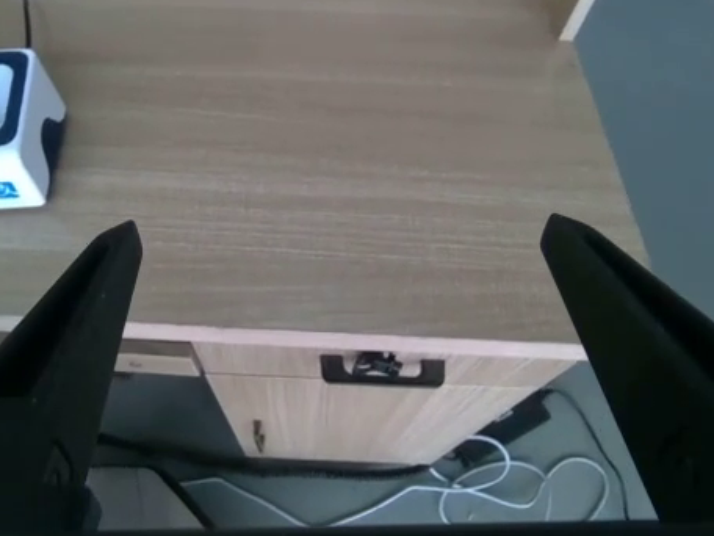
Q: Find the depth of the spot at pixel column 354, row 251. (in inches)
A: Maybe 15.6 in.
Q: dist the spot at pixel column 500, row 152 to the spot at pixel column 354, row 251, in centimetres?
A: ~17.4 cm
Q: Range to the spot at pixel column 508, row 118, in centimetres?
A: Approximately 49.6 cm.
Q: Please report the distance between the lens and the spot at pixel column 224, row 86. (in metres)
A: Maybe 0.460 m.
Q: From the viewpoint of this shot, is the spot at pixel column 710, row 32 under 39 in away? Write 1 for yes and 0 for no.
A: 0
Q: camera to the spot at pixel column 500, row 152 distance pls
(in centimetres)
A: Depth: 47.1 cm.
